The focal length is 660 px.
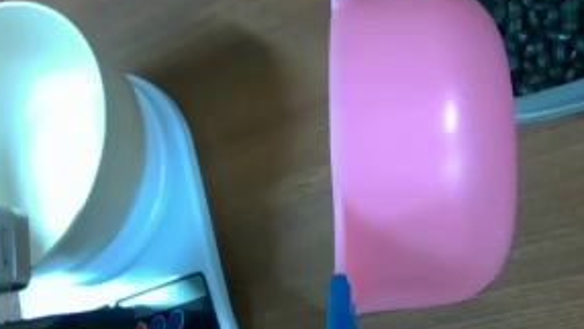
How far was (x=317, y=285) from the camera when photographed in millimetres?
400

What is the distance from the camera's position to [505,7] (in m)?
0.33

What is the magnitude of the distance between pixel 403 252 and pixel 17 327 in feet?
0.94

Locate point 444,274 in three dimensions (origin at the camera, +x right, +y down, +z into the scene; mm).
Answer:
(28, 20, 120)

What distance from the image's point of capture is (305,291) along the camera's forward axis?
0.40 m

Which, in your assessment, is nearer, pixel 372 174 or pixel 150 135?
pixel 372 174

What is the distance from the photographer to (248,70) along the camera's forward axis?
449mm

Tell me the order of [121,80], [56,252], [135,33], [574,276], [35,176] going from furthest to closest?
[135,33]
[35,176]
[121,80]
[56,252]
[574,276]

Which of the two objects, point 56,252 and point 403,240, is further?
point 56,252

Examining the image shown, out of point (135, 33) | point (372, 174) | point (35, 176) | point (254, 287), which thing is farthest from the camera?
point (135, 33)

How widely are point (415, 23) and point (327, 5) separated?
0.33 m

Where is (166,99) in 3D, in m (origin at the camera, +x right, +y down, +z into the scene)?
(-0.082, -0.043, 0.452)

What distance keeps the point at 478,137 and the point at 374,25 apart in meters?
0.03

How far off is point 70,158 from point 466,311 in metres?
0.27

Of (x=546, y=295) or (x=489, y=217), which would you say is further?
(x=546, y=295)

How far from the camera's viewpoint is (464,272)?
120 mm

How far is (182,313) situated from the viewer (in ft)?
1.36

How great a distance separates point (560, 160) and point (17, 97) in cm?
35.2

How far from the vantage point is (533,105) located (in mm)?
293

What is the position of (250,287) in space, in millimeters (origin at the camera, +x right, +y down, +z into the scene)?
(-25, 77, 420)

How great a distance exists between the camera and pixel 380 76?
0.372 ft

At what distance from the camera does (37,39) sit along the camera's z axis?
0.43 metres

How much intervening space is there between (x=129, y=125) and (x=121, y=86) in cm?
2.3
